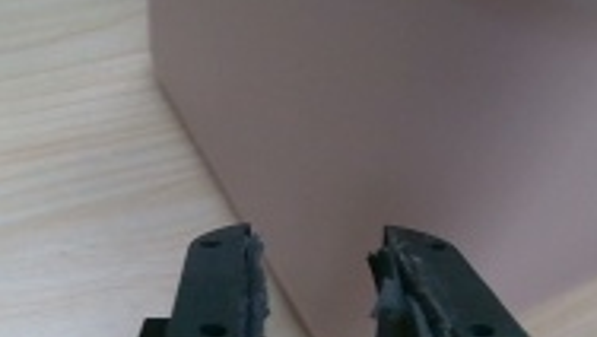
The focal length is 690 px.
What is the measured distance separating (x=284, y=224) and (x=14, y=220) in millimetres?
82

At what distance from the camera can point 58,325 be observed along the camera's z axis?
0.181 m

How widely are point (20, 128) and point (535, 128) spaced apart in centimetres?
16.7

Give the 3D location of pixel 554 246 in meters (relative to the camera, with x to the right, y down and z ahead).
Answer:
(0.063, 0.020, 0.173)

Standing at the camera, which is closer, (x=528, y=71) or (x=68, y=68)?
(x=528, y=71)

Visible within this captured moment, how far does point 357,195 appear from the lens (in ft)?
0.467

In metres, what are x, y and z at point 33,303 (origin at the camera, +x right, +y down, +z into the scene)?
(-0.074, 0.037, 0.184)

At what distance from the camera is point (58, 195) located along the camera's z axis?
21.0 centimetres

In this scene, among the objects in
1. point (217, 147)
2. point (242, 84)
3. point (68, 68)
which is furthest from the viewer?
point (68, 68)

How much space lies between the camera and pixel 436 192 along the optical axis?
0.403 feet

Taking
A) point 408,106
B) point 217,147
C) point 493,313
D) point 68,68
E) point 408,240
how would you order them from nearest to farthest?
point 493,313 < point 408,240 < point 408,106 < point 217,147 < point 68,68

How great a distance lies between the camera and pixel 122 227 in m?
0.206

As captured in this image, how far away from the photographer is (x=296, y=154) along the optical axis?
16.7 centimetres

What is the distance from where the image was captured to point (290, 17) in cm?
14.4

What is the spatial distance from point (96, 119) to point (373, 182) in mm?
131

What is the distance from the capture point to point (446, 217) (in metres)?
0.127

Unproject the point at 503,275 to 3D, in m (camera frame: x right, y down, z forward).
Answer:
(0.050, 0.026, 0.170)

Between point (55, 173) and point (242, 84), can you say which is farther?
point (55, 173)

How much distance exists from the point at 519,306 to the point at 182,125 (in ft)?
0.405

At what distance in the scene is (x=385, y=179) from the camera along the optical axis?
129 mm

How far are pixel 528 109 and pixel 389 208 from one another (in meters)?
0.031

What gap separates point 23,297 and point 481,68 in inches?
5.38

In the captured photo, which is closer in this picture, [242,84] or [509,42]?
[509,42]
